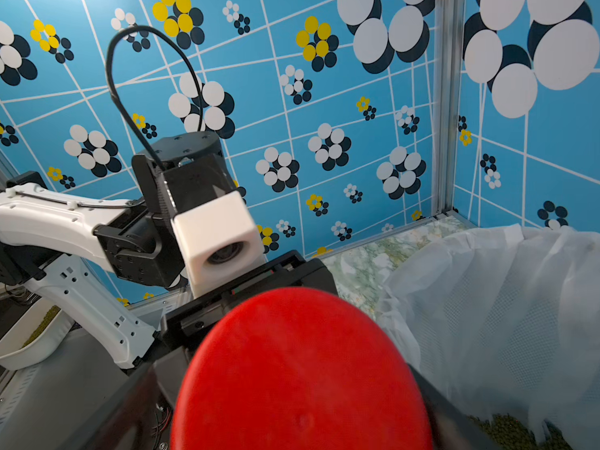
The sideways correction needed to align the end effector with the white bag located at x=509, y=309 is 276 millimetres to the right.
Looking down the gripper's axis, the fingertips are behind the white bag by 177 millimetres.
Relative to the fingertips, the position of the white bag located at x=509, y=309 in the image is higher.
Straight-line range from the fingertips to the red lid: 33 millimetres.
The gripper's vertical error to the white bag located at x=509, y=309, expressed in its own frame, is 133 millimetres down.
